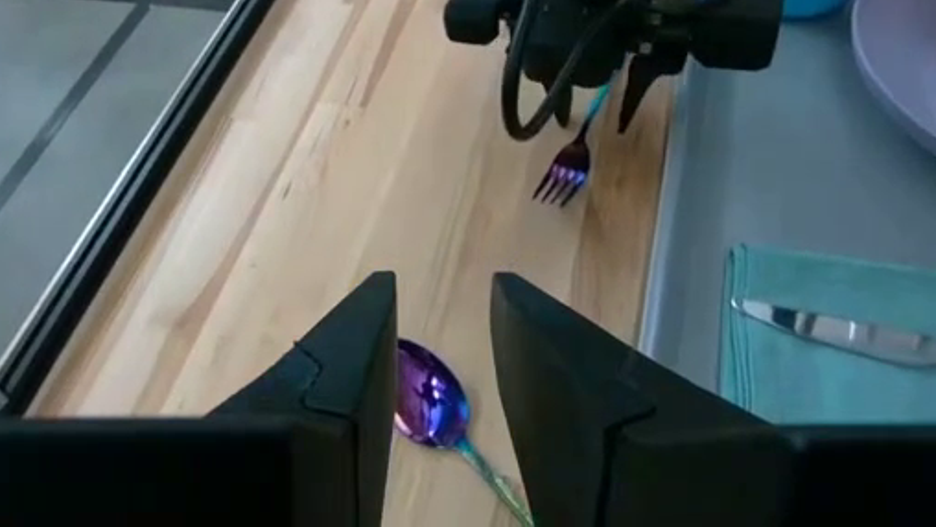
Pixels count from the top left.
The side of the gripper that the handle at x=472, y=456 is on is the right.
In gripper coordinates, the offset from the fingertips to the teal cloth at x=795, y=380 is 19.1 cm to the right, 13.2 cm down and 15.4 cm forward.
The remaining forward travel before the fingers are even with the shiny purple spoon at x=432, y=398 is 16.9 cm.
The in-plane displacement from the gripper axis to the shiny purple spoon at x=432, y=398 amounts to 0.8 cm to the right and 15.5 cm down.
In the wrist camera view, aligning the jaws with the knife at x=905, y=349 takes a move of 24.6 cm to the right and 11.7 cm down.
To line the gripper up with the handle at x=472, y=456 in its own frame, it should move 3.0 cm to the right and 18.1 cm down.
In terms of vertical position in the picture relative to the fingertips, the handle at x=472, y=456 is further down.
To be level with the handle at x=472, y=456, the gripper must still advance 15.6 cm.
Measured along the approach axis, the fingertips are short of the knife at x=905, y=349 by 15.9 cm.
